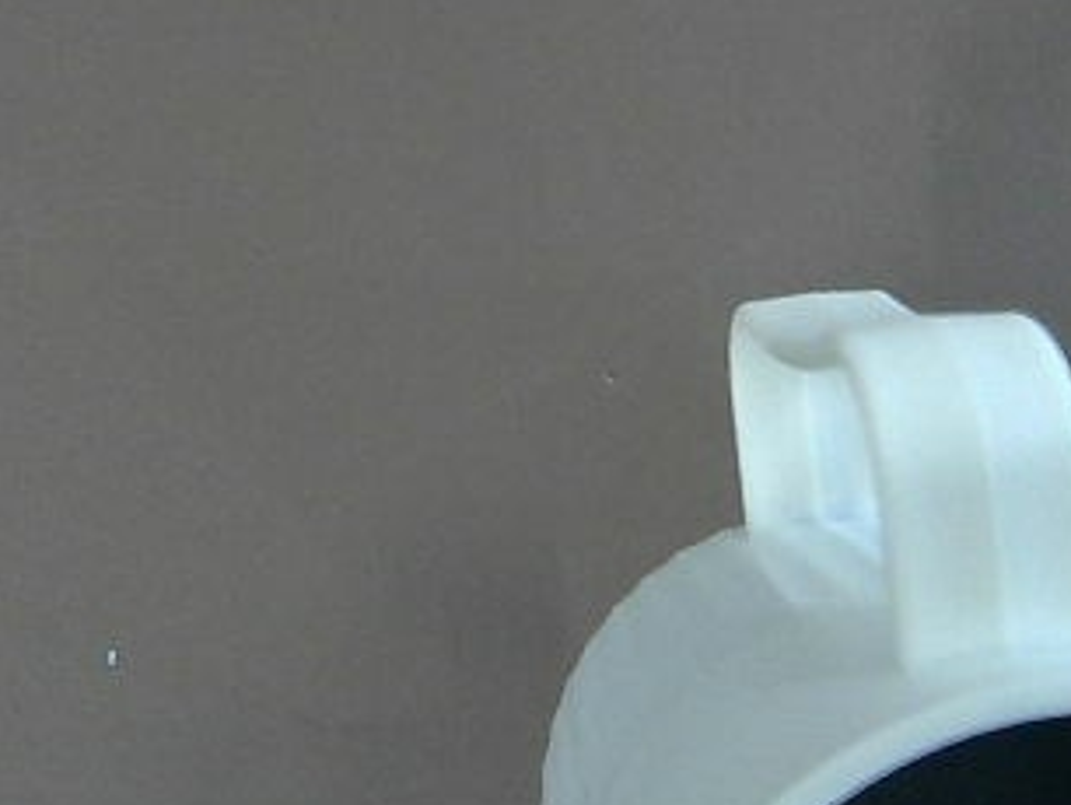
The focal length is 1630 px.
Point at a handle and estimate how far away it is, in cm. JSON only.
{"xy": [936, 435], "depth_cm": 17.3}
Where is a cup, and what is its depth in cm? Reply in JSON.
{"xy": [873, 750], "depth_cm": 16.6}
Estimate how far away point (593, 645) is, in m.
0.257
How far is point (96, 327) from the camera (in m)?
0.259
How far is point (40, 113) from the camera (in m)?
0.259
